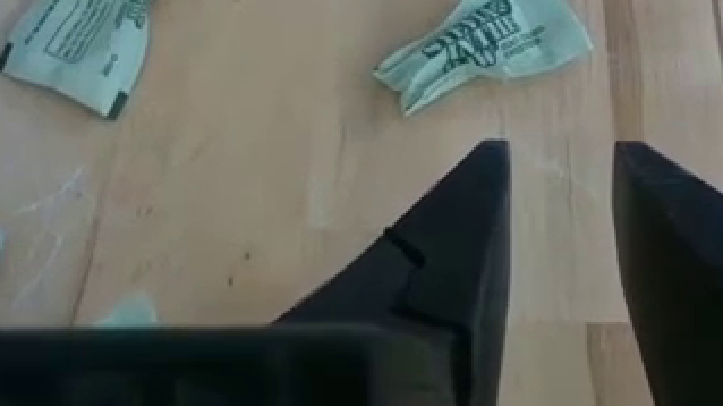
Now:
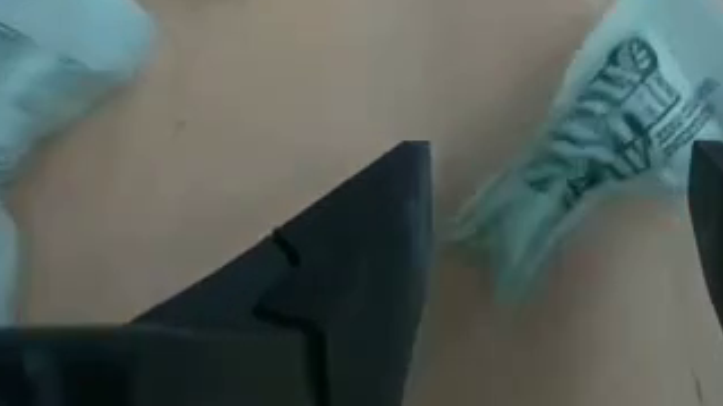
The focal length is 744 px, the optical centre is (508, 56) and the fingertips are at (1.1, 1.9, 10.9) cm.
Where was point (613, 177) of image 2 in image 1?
[473, 62]
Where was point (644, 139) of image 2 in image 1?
[494, 46]
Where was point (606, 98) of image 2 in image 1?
[477, 21]
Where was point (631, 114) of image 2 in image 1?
[488, 31]
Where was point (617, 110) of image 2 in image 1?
[481, 27]
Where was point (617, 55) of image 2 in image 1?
[490, 4]
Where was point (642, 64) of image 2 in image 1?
[501, 10]
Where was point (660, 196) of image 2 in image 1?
[498, 84]
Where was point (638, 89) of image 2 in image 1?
[494, 20]
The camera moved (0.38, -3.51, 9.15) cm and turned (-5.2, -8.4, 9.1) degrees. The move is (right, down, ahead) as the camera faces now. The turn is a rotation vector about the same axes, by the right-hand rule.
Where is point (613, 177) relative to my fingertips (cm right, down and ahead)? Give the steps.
Same point in image 1: (473, 62)
Lens distortion: small
With the camera's turn undone = (473, 62) rotated by (5.2, 8.4, -9.1) degrees = (578, -9)
Shift in y = -9 − 177 = -186 px
Pixels from centre = -9 − 56 = -65 px
Depth = (focal length × move down − pixels from centre × move ahead) ÷ shift = (744 × (-3.51) − (-65) × 9.15) ÷ (-186) = (-2611.44 − (-594.75)) ÷ (-186) = -2016.69 ÷ (-186) = 10.8 cm
Right of the camera = (x − centre x) × depth ÷ focal length = (613 − 508) × 10.8 ÷ 744 = 1.5 cm
Down from the camera = (y − centre y) × depth ÷ focal length = (177 − 56) × 10.8 ÷ 744 = 1.8 cm
Offset = (right, down, depth) − fingertips = (1.5, 1.8, 10.8) − (1.1, 1.9, 10.9) = (0.4, -0.1, -0.1) cm
Between the fingers? yes
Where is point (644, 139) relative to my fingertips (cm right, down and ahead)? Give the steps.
Same point in image 1: (494, 46)
Lens distortion: small
With the camera's turn undone = (494, 46) rotated by (5.2, 8.4, -9.1) degrees = (597, -28)
Shift in y = -28 − 139 = -167 px
Pixels from centre = -28 − 56 = -84 px
Depth = (focal length × move down − pixels from centre × move ahead) ÷ shift = (744 × (-3.51) − (-84) × 9.15) ÷ (-167) = (-2611.44 − (-768.6)) ÷ (-167) = -1842.84 ÷ (-167) = 11.0 cm
Right of the camera = (x − centre x) × depth ÷ focal length = (644 − 508) × 11.0 ÷ 744 = 2.0 cm
Down from the camera = (y − centre y) × depth ÷ focal length = (139 − 56) × 11.0 ÷ 744 = 1.2 cm
Offset = (right, down, depth) − fingertips = (2.0, 1.2, 11.0) − (1.1, 1.9, 10.9) = (0.9, -0.7, 0.1) cm
Between the fingers? yes
